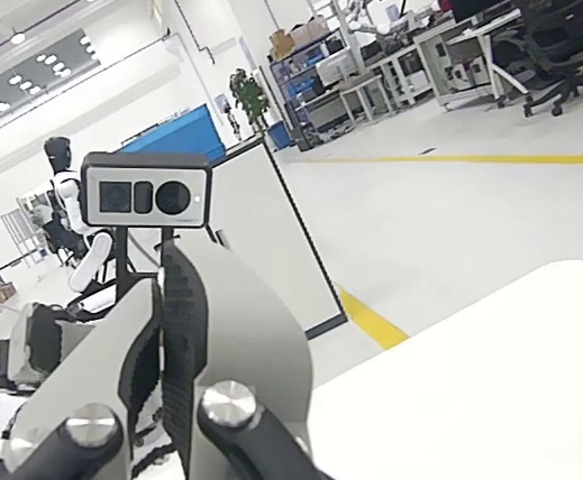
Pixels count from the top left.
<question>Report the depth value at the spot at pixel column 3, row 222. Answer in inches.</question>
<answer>255.5 in</answer>
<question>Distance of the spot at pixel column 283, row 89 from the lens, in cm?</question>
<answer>666.6 cm</answer>
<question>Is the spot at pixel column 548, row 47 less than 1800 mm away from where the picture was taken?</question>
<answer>Nope</answer>
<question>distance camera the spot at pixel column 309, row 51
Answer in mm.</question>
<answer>6541 mm</answer>
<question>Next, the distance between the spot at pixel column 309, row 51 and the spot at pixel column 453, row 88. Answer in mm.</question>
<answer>1593 mm</answer>
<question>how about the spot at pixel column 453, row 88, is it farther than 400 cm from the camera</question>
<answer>Yep</answer>
